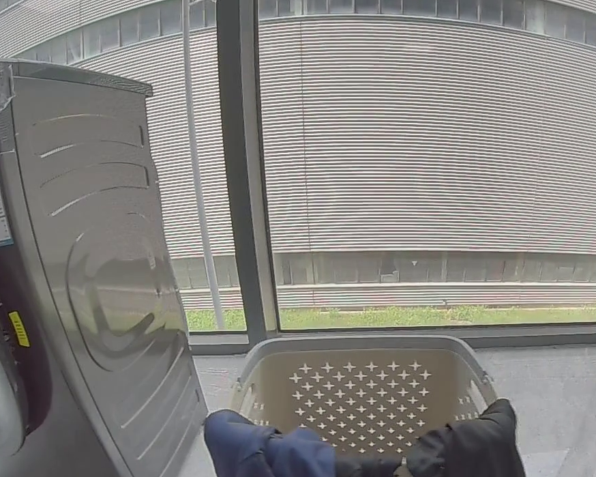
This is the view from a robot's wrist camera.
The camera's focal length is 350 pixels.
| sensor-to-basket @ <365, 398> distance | 60.6 cm |
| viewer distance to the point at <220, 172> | 115.2 cm |
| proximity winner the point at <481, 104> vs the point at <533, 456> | The point at <533, 456> |
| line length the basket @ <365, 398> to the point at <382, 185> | 70.9 cm |
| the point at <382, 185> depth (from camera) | 112.1 cm |
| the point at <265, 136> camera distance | 113.2 cm |
